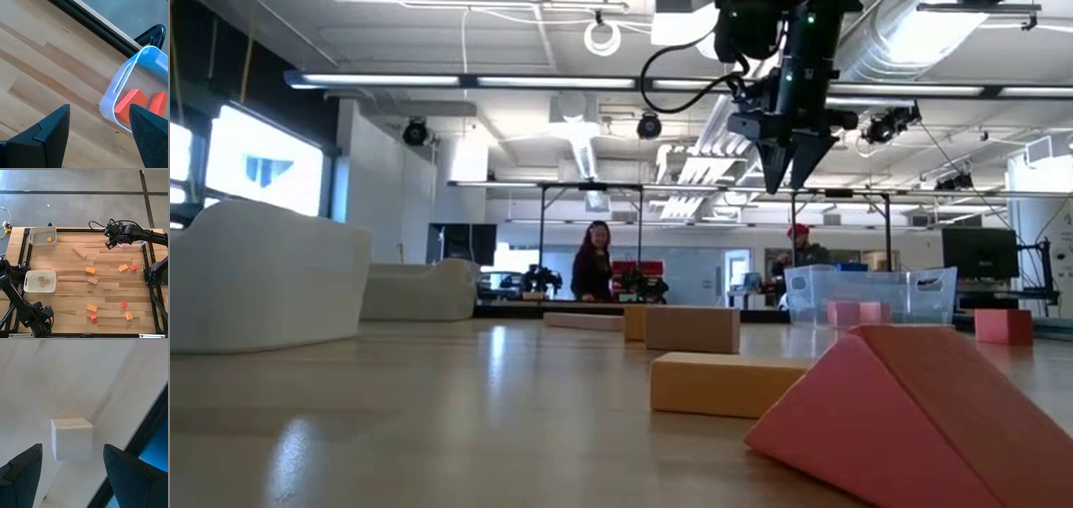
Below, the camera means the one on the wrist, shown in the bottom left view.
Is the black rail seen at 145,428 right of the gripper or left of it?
Right

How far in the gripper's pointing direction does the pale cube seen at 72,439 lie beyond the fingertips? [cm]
1 cm

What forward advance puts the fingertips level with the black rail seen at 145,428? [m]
0.05 m

